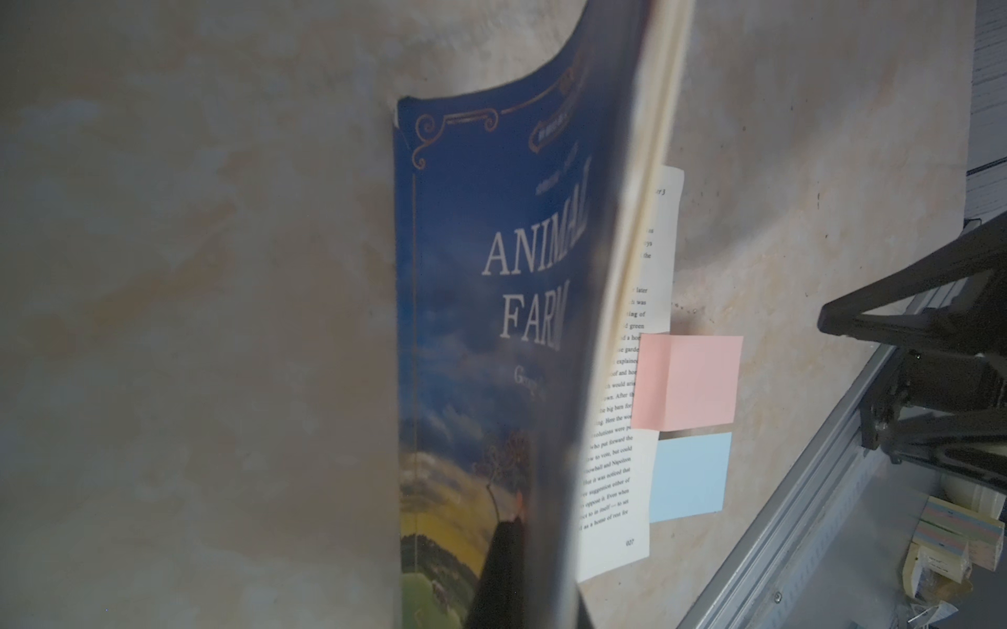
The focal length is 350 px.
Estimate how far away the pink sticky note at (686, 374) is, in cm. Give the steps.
True span ≈ 5.1 cm
Endpoints: (681, 429), (691, 335)
Span in pixels = √((691 - 681)² + (429 - 335)²) = 95 px
Depth = focal length × true span / span in pixels = 350 × 5.1 / 95 = 18.8 cm
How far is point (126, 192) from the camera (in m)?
0.10
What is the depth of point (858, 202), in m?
0.31
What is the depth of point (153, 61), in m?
0.10
